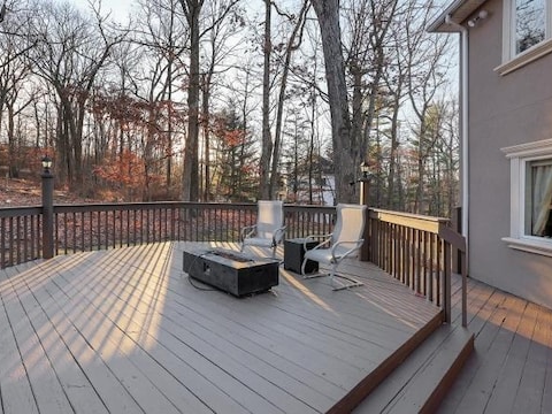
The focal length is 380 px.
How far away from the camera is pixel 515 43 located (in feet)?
15.8

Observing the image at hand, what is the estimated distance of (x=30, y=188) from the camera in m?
16.0

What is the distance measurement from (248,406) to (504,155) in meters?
4.61

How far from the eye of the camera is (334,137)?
23.2 feet

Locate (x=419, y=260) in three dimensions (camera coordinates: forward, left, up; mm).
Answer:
(4131, -1532, -572)

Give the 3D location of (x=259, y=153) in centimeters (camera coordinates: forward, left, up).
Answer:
(1914, 84, 268)

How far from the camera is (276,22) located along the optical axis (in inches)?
485

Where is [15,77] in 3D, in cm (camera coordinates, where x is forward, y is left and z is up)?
(1670, 1153, 573)

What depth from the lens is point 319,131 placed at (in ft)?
59.5

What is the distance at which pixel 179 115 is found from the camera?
453 inches

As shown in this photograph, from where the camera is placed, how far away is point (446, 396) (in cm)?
249

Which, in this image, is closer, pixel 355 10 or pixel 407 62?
pixel 355 10

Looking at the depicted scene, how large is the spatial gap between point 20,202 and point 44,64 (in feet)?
22.4

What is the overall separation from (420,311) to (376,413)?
1.58m

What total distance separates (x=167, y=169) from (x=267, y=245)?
43.2 feet

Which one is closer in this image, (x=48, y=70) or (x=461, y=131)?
(x=461, y=131)

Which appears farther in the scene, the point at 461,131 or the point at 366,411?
the point at 461,131

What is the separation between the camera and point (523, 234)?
15.3 feet

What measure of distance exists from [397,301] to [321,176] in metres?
15.7

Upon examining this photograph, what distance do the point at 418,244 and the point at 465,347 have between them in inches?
54.5

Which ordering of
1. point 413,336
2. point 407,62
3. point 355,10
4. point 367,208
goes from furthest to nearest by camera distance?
1. point 407,62
2. point 355,10
3. point 367,208
4. point 413,336

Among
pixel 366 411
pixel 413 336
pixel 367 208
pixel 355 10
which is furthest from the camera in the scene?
pixel 355 10

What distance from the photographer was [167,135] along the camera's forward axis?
39.6 ft
